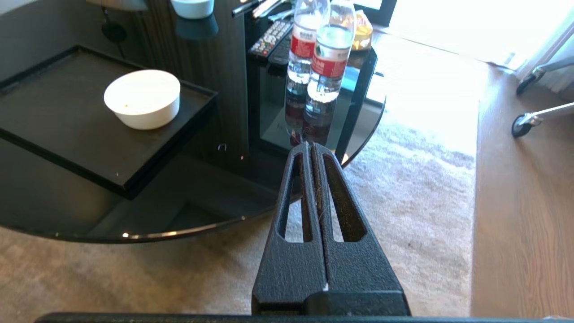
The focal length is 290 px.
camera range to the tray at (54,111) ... 49.5 cm
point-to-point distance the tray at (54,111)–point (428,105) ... 138.3 cm
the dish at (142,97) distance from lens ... 50.1 cm
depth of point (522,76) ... 157.5 cm
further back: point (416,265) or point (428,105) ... point (428,105)
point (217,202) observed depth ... 40.2 cm
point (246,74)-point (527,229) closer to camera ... point (246,74)
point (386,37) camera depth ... 176.9 cm
